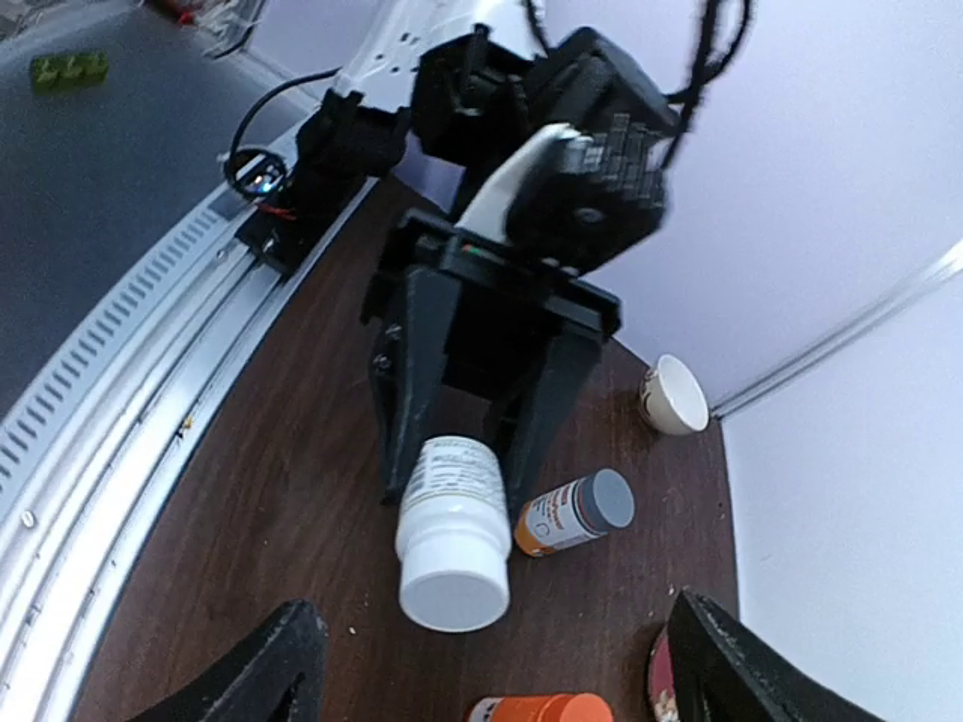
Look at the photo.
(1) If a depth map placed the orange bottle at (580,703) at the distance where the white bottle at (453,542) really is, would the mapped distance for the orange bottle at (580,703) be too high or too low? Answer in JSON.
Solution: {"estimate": "too low"}
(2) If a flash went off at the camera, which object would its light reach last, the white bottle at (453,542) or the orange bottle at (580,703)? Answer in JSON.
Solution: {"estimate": "the orange bottle"}
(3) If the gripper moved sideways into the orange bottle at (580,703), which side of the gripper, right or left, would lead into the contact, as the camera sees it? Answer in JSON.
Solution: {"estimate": "right"}
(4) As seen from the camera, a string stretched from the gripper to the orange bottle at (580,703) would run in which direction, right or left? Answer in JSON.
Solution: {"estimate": "right"}
